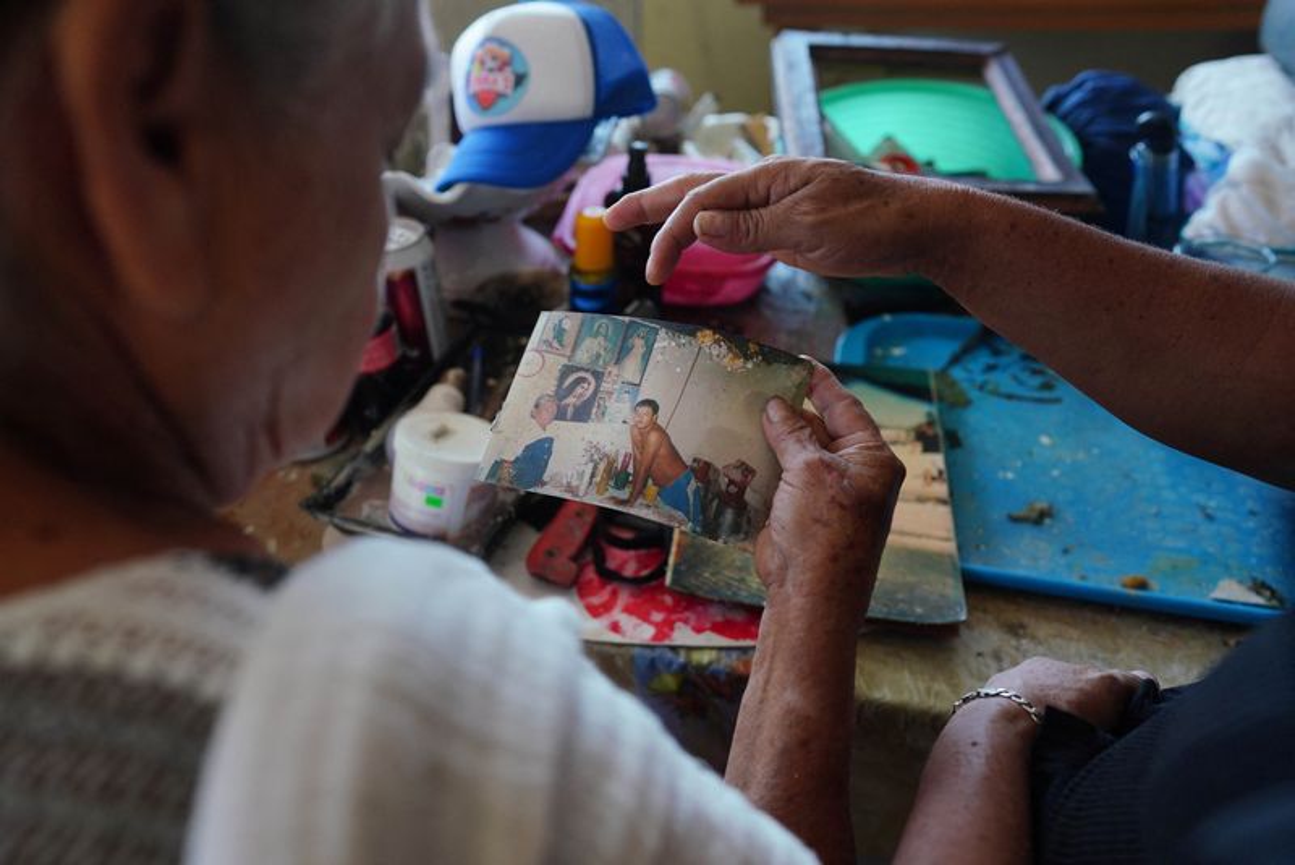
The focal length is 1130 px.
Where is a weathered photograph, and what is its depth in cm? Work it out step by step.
Position in the image: (646, 420)
Endpoints: (504, 404), (763, 436)
Size in pixels = sqrt((763 - 504)^2 + (436 - 404)^2) = 261 px
Real size ≈ 14.4 cm
Depth = focal length * real size / size in pixels = 1130 * 14.4 / 261 = 62.3 cm
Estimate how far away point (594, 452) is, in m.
0.623
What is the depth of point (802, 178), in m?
0.644
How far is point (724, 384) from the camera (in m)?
0.622
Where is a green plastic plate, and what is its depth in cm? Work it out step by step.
Position in the image: (933, 127)
Endpoints: (819, 101), (1082, 156)
Size in pixels = sqrt((1082 - 819)^2 + (156 - 101)^2) = 269 px
Real size ≈ 24.8 cm
Depth = focal length * real size / size in pixels = 1130 * 24.8 / 269 = 104.2 cm
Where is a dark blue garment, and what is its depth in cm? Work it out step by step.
Position in the image: (1108, 132)
Endpoints: (1095, 70), (1124, 232)
Size in pixels = sqrt((1124 - 1095)^2 + (232 - 70)^2) = 165 px
Real size ≈ 15.7 cm
Depth = focal length * real size / size in pixels = 1130 * 15.7 / 165 = 107.5 cm
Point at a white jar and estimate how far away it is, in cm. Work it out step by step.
Position in the image: (436, 470)
Endpoints: (420, 533), (450, 412)
Size in pixels = sqrt((450 - 420)^2 + (533 - 412)^2) = 125 px
Real size ≈ 7.4 cm
Depth = focal length * real size / size in pixels = 1130 * 7.4 / 125 = 66.9 cm
